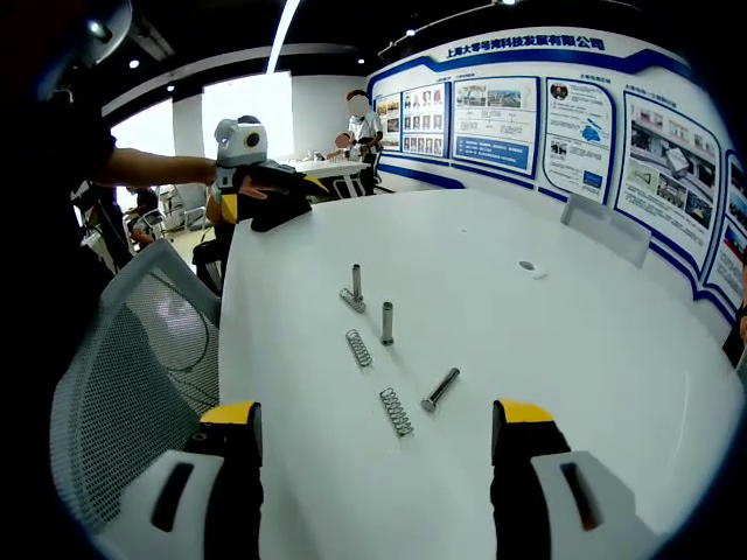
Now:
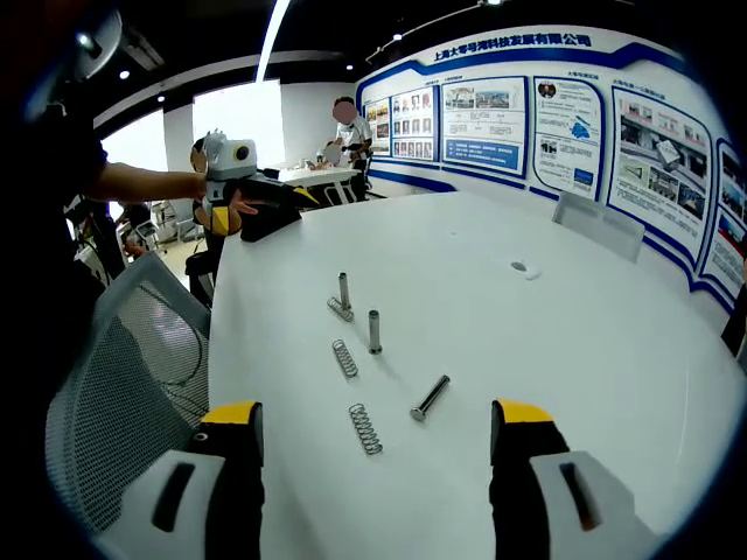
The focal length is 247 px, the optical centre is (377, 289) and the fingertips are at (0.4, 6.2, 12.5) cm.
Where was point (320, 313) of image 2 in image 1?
[332, 303]
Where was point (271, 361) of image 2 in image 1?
[283, 349]
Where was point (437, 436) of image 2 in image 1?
[444, 429]
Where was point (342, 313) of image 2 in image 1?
[354, 304]
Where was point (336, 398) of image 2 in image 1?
[349, 388]
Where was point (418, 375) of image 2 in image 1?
[428, 367]
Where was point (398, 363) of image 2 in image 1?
[409, 355]
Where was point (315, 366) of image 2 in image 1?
[327, 356]
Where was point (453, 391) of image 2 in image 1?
[463, 383]
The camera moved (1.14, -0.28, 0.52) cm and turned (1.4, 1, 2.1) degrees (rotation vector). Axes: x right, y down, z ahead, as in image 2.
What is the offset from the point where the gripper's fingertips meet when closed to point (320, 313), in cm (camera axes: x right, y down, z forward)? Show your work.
In image 1: (332, 303)
Lens distortion: small
Without the rotation = (332, 303) rotated by (-1.4, -1, -2.1) degrees = (328, 311)
Parallax in x = 328 - 320 = 8 px, too small to triangulate
Estimated depth ≈ 36.3 cm
Right of the camera ≈ -8.6 cm
Down from the camera ≈ 3.6 cm
Offset = (right, down, depth) - fingertips = (-8.6, 3.6, 36.3) - (0.4, 6.2, 12.5) = (-9.0, -2.6, 23.8) cm
Between the fingers? no
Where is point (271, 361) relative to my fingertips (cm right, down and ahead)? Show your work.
In image 1: (283, 349)
Lens distortion: small
Without the rotation = (283, 349) rotated by (-1.4, -1, -2.1) degrees = (280, 359)
Parallax in x = 280 - 271 = 9 px, too small to triangulate
Estimated depth ≈ 28.2 cm
Right of the camera ≈ -13.4 cm
Down from the camera ≈ 9.1 cm
Offset = (right, down, depth) - fingertips = (-13.4, 9.1, 28.2) - (0.4, 6.2, 12.5) = (-13.8, 2.9, 15.7) cm
Between the fingers? no
